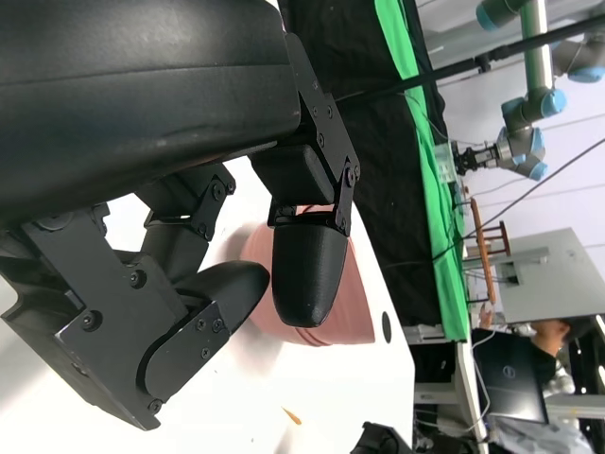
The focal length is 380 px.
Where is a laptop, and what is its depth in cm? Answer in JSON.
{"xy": [505, 358], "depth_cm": 153.0}
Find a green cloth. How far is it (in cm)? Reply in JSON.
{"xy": [444, 222], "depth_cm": 106.0}
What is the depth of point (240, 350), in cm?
30.0
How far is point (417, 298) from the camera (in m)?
1.139
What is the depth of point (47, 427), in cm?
16.6
